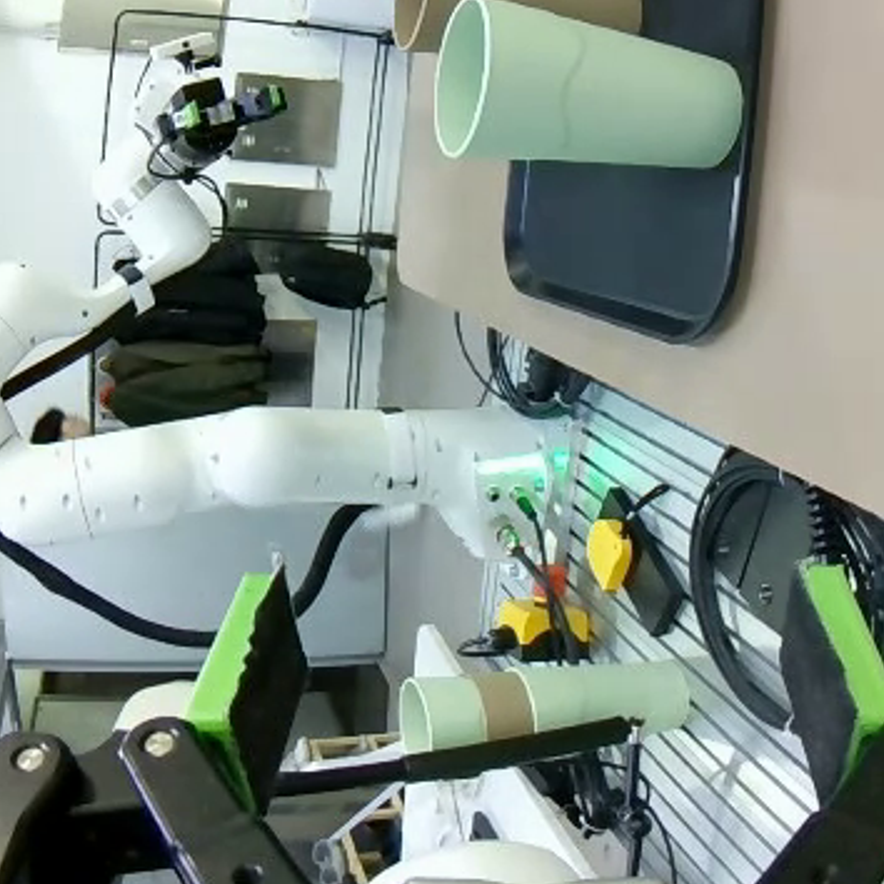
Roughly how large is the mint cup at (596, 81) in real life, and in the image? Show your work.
Actual span ≈ 17.2 cm
Edges: (438, 76), (740, 87)
Apparent span = √((740 − 438)² + (87 − 76)²) = 302 px
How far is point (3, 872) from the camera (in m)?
0.078
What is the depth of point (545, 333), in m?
0.741
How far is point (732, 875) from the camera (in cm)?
68.9
